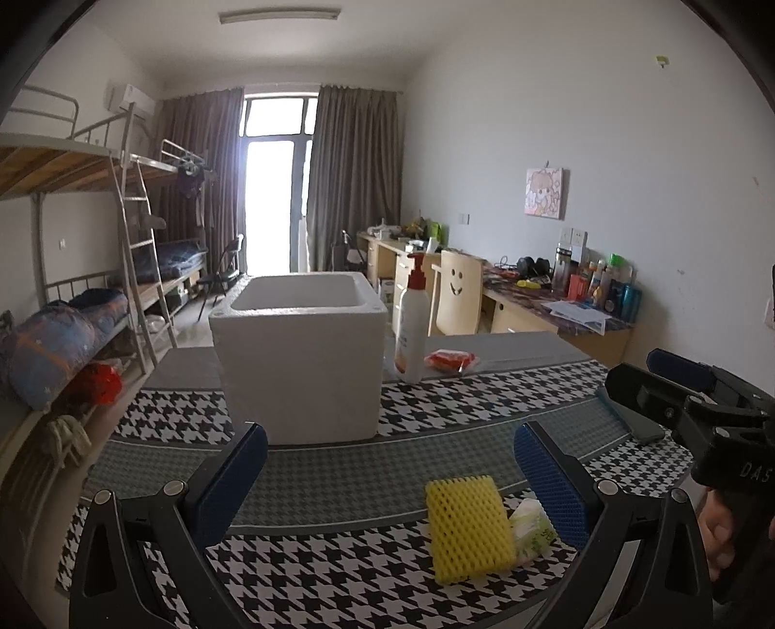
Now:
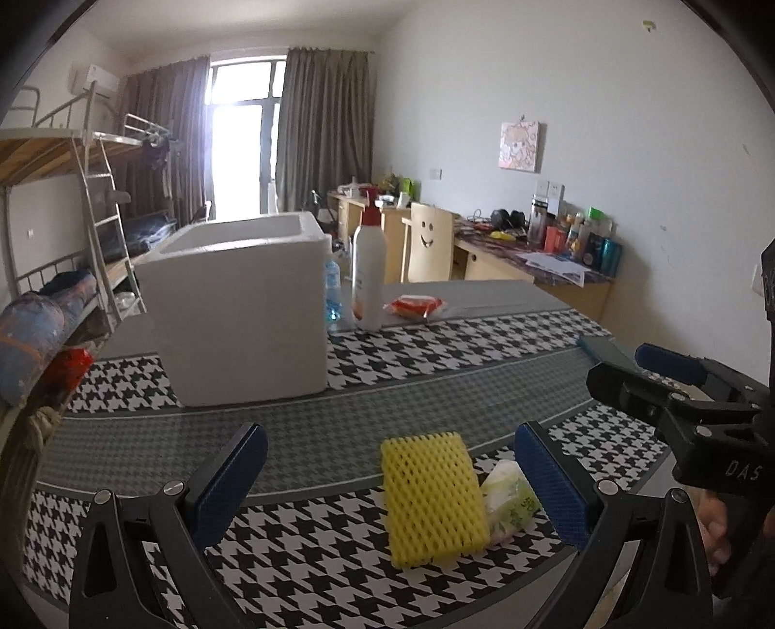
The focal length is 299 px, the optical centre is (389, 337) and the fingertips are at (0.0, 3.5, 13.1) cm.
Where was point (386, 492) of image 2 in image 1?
[430, 523]
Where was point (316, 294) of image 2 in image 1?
[375, 357]
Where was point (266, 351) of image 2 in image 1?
[327, 402]
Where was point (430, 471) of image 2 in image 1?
[468, 506]
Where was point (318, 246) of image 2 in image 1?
[381, 317]
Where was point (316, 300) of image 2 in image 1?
[374, 362]
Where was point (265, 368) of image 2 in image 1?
[324, 417]
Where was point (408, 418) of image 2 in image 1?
[447, 463]
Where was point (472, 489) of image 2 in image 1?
[502, 521]
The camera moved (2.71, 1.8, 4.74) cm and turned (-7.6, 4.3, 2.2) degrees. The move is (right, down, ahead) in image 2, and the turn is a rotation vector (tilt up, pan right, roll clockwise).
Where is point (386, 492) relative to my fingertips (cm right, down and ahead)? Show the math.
In image 1: (430, 523)
Lens distortion: too large to triangulate
Estimated depth ≈ 20.1 cm
Right of the camera ≈ -0.2 cm
Down from the camera ≈ 11.5 cm
Offset = (right, down, depth) − fingertips = (-0.2, 11.5, 20.1) − (0.0, 3.5, 13.1) = (-0.2, 8.0, 7.0) cm
Between the fingers? no
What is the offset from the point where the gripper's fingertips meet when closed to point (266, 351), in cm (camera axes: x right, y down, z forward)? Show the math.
In image 1: (327, 402)
Lens distortion: too large to triangulate
Estimated depth ≈ 25.6 cm
Right of the camera ≈ -11.2 cm
Down from the camera ≈ 1.3 cm
Offset = (right, down, depth) − fingertips = (-11.2, 1.3, 25.6) − (0.0, 3.5, 13.1) = (-11.2, -2.2, 12.5) cm
Between the fingers? no
